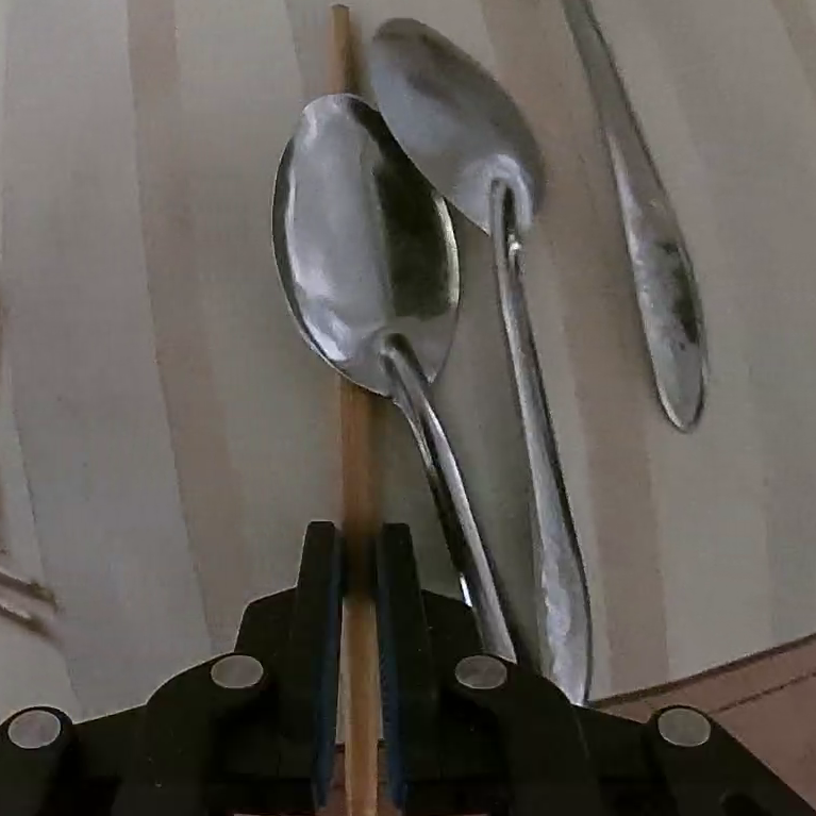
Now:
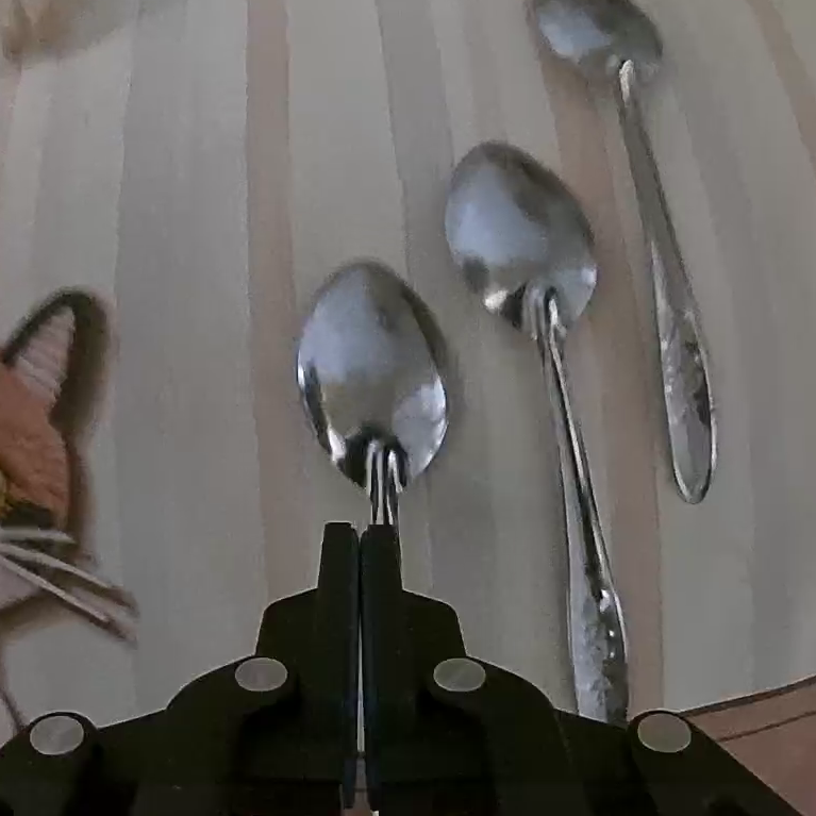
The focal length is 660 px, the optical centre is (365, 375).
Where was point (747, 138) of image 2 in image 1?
[711, 8]
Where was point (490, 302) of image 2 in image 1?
moved
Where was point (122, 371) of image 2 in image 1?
[15, 340]
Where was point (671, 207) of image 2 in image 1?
[628, 87]
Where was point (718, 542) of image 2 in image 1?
[718, 477]
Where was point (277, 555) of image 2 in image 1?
[198, 533]
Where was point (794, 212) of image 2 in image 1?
[774, 87]
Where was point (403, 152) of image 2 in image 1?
[305, 54]
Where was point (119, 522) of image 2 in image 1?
[29, 510]
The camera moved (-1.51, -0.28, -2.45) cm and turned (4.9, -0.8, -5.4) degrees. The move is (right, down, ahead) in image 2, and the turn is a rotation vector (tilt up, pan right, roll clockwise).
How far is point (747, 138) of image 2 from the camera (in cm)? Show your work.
Match in image 1: (711, 8)
Lens distortion: too large to triangulate
Depth by eye ≈ 15.8 cm
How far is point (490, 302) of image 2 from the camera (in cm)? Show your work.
Match in image 1: it moved, so can't triangulate
Depth by eye ≈ 15.2 cm
